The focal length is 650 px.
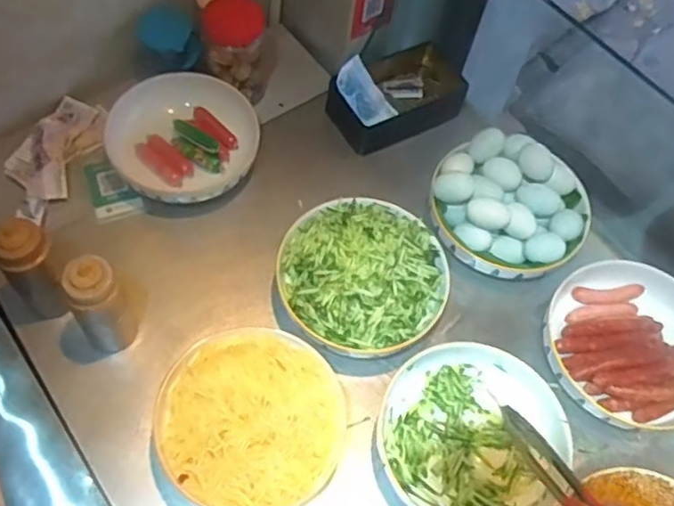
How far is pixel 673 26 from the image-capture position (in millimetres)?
2234

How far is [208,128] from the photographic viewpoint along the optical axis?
965 mm

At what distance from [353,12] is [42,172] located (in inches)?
20.32

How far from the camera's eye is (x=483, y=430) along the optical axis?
0.832 metres

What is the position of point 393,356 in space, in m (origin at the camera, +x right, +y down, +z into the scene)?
(0.074, 0.138, 0.875)

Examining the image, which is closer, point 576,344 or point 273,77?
point 576,344

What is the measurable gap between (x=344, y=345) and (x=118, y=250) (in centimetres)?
33.3

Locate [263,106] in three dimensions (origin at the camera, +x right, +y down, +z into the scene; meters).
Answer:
(-0.119, -0.235, 1.043)

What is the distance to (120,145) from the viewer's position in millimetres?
922

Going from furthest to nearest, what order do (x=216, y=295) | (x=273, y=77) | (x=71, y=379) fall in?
(x=273, y=77) > (x=216, y=295) > (x=71, y=379)

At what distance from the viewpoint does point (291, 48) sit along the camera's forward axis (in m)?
1.143

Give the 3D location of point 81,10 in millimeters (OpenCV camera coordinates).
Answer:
(-356, -338, 890)

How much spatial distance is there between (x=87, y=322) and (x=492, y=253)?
0.548m

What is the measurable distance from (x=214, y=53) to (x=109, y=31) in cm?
16.0

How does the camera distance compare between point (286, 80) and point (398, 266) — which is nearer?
point (398, 266)

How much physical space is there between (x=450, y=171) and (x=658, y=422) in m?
0.415

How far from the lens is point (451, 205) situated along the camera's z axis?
3.017 feet

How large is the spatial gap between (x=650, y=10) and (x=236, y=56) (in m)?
1.818

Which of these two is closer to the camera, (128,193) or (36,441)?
(36,441)

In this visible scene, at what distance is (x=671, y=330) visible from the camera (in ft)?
2.958

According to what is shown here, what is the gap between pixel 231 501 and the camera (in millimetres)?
718

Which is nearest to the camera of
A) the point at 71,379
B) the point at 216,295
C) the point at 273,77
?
the point at 71,379

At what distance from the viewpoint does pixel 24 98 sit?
0.934 m
